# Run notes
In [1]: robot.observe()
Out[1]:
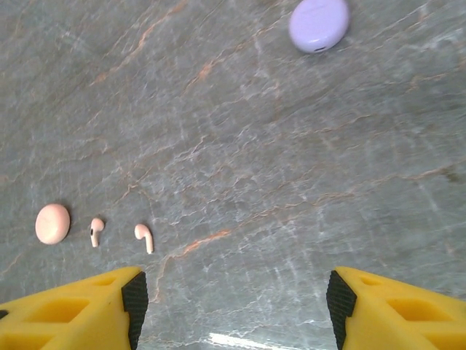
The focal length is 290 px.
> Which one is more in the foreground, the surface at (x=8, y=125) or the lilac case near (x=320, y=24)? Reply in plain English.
It looks like the lilac case near (x=320, y=24) is nearer.
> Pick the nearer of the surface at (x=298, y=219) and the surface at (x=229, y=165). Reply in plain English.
The surface at (x=298, y=219), I think.
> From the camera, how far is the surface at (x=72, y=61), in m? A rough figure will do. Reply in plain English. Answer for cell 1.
About 0.41 m.
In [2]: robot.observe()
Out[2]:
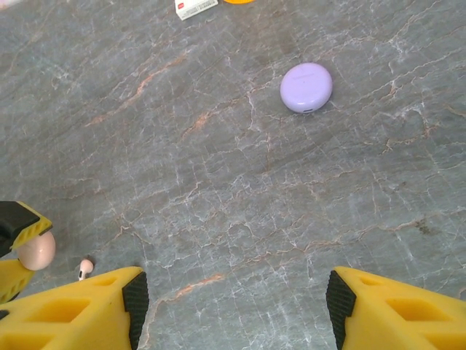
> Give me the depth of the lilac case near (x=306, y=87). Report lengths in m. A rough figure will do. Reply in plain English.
Approximately 0.27 m.
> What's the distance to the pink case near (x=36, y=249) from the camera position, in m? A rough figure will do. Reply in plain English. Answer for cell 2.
Looks like 0.29 m.
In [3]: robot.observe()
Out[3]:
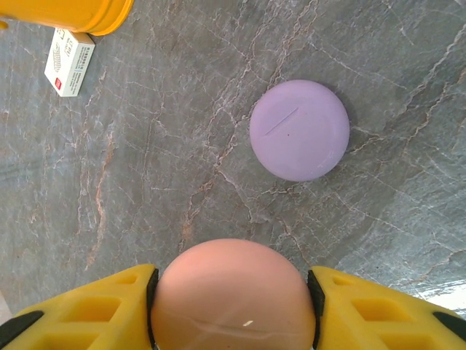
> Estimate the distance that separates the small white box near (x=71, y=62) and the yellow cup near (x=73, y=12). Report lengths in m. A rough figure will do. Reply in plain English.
Straight line: 0.06 m.
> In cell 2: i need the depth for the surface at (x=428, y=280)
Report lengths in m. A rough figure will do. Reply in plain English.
The surface at (x=428, y=280) sits about 0.21 m away.
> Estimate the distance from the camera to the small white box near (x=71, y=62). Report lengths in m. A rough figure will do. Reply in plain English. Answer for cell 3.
Its depth is about 0.22 m.
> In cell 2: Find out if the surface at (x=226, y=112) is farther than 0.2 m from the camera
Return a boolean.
True
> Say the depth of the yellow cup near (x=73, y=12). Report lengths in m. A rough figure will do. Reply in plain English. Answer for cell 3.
0.18 m or so.
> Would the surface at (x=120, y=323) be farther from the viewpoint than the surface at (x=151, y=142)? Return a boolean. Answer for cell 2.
False
